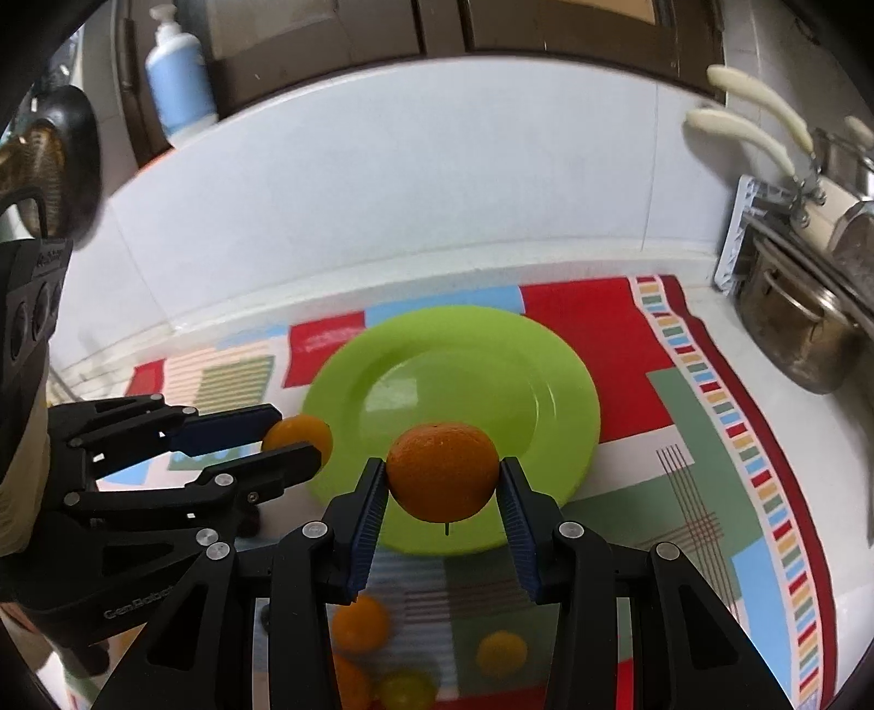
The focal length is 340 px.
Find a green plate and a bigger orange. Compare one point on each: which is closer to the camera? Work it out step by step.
Green plate: at (492, 371), depth ≈ 26.6 cm
Bigger orange: at (441, 469), depth ≈ 10.9 cm
Depths: 10.9 < 26.6
Answer: bigger orange
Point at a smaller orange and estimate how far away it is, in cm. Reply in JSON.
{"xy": [301, 427], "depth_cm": 15.1}
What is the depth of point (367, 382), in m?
0.27
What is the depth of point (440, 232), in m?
0.30
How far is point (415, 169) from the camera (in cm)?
25.0
